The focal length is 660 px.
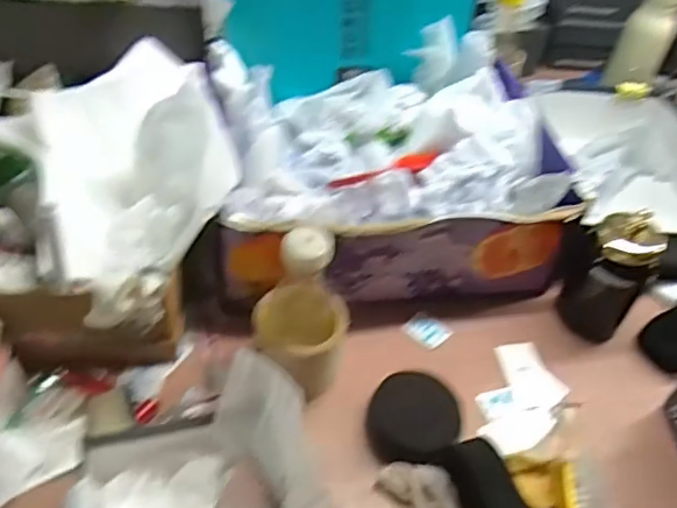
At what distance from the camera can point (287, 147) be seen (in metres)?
0.779

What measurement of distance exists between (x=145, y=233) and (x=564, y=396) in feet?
1.505

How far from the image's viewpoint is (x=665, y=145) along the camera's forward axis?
3.068 ft

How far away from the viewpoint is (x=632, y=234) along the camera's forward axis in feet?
2.186

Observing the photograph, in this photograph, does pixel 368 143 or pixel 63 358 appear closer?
pixel 63 358

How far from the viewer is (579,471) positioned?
0.581 metres

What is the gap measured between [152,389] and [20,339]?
131 millimetres

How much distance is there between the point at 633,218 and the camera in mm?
661

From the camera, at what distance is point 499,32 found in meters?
0.961

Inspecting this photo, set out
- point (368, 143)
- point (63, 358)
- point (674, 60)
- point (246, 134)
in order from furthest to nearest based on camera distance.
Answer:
point (674, 60), point (368, 143), point (246, 134), point (63, 358)

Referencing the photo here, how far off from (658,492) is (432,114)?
18.32 inches

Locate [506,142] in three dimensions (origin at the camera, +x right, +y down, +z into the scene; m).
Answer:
(0.190, -0.126, 0.743)

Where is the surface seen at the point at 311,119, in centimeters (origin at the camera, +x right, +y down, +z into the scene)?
(-3.2, -15.7, 76.8)

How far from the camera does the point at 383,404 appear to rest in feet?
2.093

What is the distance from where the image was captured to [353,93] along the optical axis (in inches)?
32.17

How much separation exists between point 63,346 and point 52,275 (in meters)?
0.088

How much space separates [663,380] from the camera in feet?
2.341

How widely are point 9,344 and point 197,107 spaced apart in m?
0.280

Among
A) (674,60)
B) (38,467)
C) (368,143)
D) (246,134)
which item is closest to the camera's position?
(38,467)

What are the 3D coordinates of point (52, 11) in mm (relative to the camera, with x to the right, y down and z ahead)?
(-397, -337, 913)

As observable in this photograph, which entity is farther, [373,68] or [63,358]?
[373,68]

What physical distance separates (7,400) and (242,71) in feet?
1.439

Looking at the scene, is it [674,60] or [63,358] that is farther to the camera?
[674,60]
